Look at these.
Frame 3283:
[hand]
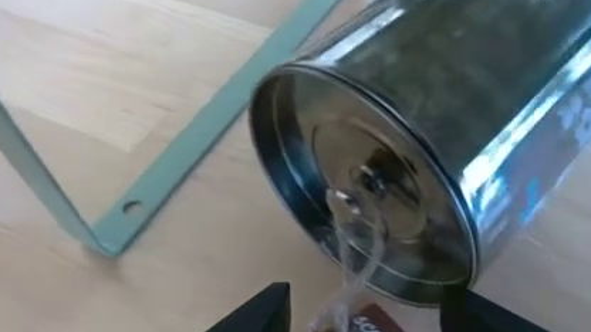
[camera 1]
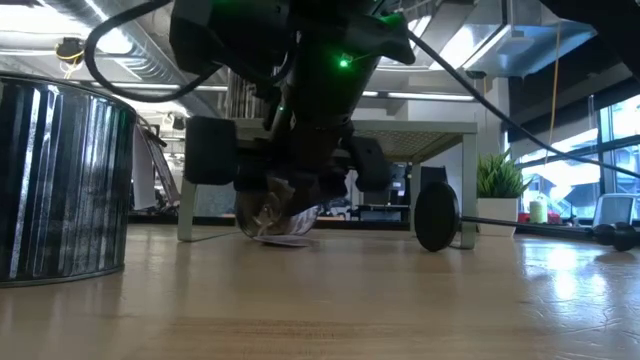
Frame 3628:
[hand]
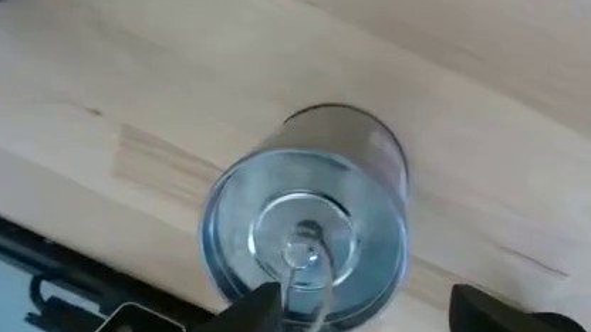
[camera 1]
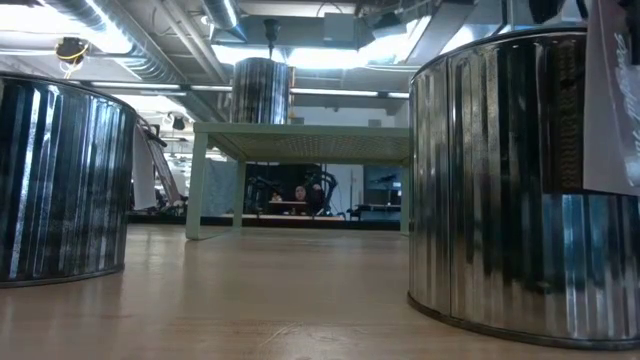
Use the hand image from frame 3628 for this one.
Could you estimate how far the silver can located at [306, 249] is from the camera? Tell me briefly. It's 0.165 m away.
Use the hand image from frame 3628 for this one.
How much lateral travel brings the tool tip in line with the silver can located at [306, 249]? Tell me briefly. Looks like 0.018 m left.
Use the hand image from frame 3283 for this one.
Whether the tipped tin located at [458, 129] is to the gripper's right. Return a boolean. true
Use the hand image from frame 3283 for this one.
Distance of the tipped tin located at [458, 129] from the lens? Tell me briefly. I'd estimate 0.096 m.
